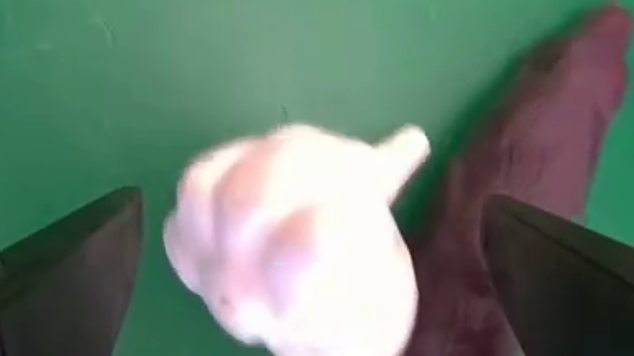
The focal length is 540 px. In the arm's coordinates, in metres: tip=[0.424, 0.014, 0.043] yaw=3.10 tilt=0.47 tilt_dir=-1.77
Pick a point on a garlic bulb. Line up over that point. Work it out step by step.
Garlic bulb: at (297, 252)
Going straight down, the gripper lands at: (321, 210)
Error right in the picture ≈ -0.007 m
Error up in the picture ≈ -0.006 m
Picture right, in the arm's axes = (cos(yaw), sin(yaw)) = (cos(3.10), sin(3.10)) = (-0.999, 0.042)
Picture up, in the arm's axes = (-sin(yaw), cos(yaw)) = (-0.042, -0.999)
Move = error right × picture right + error up × picture up = -0.007 × (-0.999, 0.042) + (-0.006) × (-0.042, -0.999) = (0.007, 0.006) m
New position = tip + move = (0.424, 0.014) + (0.007, 0.006) = (0.431, 0.020) m
Distance to move = √(0.007² + 0.006²) = 0.009 m
Lined up before the move (within 0.02 m)? 0.009 < 0.02, so yes
